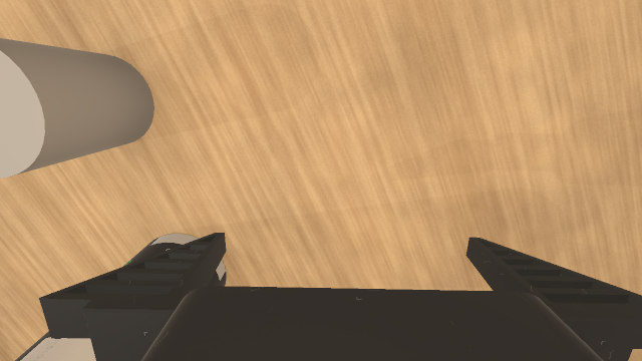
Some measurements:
L/R of the cylinder near (x=66, y=104) w.r.t. gripper = left
the spot at pixel (x=529, y=76) sideways correction (meters; count right as positive) = 0.09
gripper tip distance to the spot at pixel (x=98, y=143) (meters) = 0.11
fingertip move to the spot at pixel (x=458, y=164) (L/R, U/D, F/B) (meters; positive means right and down and forward) = 0.07, -0.02, 0.06
